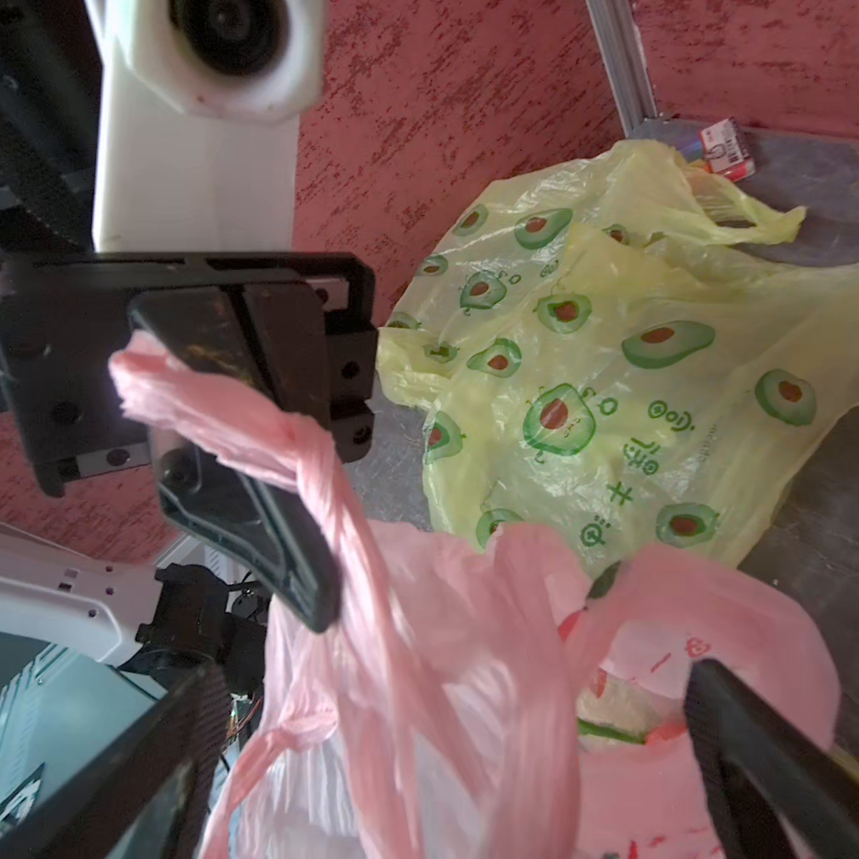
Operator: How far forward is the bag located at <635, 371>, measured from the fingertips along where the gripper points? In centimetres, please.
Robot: 30.7 centimetres
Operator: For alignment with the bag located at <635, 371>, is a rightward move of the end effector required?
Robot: yes
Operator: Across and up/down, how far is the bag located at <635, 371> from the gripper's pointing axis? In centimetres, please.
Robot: right by 15.0 centimetres, down by 5.3 centimetres
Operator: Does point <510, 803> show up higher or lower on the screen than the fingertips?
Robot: lower
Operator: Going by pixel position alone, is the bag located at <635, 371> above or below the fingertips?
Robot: above
